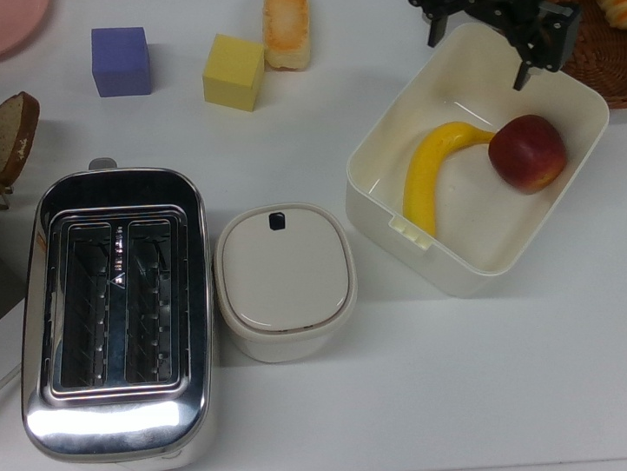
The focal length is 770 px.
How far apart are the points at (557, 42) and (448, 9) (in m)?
0.10
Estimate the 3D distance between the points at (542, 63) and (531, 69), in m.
0.01
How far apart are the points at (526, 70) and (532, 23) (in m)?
0.04
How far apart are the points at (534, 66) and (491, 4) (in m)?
0.07
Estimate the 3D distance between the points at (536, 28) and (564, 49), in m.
0.03
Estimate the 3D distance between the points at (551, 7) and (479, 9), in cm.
6.1
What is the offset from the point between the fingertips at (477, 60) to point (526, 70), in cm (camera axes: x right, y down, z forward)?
3.4, 1.5, -4.2
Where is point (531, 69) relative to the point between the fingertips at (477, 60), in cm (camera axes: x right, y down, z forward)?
3.7, 1.4, -4.8
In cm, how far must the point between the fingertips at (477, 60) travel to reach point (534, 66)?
6.6
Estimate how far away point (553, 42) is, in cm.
64.9
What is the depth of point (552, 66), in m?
0.67
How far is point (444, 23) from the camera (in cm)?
74.1
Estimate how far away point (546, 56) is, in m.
0.67
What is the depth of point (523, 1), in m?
0.64
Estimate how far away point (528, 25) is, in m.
0.68
